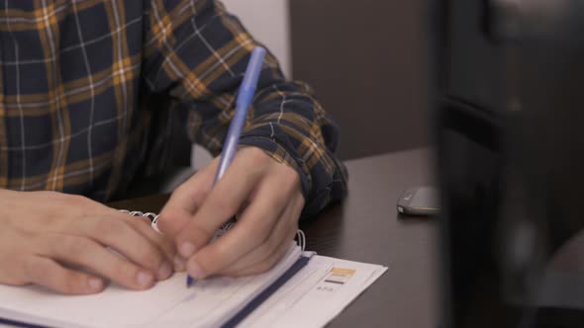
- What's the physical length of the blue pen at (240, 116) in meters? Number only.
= 0.140
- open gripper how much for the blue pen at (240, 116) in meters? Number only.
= 0.007
